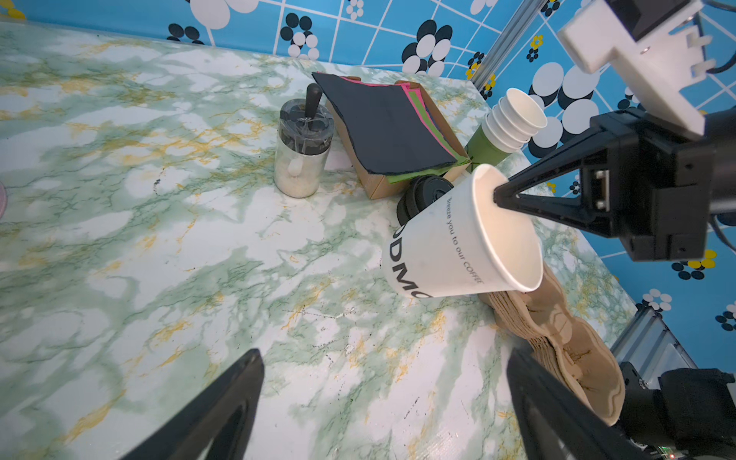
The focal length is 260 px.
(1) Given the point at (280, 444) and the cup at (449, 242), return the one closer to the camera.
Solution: I'd say the cup at (449, 242).
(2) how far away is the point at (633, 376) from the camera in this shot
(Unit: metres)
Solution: 0.443 m from the camera.
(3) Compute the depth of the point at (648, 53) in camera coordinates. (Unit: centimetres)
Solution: Approximately 13.6 cm.
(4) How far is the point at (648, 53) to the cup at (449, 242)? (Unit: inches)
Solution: ~5.6 in
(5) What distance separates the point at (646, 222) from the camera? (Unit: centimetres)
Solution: Its depth is about 15.1 cm.
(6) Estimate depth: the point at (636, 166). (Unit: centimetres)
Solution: Looks like 15.5 cm.
